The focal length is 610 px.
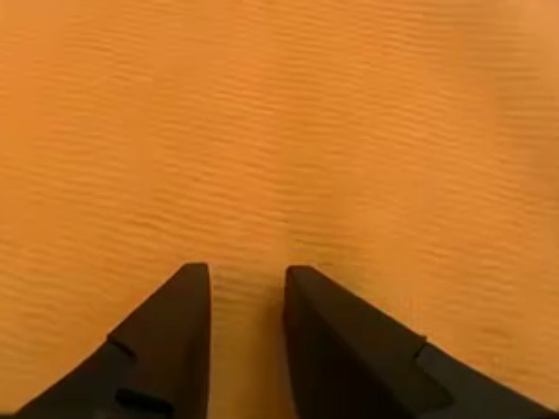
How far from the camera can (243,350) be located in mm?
117

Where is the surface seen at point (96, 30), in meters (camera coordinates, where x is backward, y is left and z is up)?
(-0.131, 0.041, 0.040)

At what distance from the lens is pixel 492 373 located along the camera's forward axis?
0.12m

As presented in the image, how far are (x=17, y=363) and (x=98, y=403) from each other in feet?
0.21

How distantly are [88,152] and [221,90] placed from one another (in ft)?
0.10

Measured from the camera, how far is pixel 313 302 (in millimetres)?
93

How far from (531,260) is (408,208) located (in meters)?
0.03

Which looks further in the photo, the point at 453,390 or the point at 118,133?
the point at 118,133

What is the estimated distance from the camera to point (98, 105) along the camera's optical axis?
12.6cm

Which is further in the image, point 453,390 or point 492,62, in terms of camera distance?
point 492,62

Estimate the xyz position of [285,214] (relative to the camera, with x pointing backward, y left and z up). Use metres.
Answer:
(-0.124, -0.001, -0.001)

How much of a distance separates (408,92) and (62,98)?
7.4cm

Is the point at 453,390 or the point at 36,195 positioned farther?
the point at 36,195

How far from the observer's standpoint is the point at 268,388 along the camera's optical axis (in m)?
0.12

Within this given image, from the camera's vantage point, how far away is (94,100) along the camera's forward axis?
0.416 feet

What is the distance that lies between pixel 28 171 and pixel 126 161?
21 mm

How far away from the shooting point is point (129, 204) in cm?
12.1

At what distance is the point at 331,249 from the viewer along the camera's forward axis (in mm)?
124

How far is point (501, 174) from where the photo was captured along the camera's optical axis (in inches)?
5.11

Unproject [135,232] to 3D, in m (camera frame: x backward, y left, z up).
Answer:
(-0.120, 0.029, -0.005)
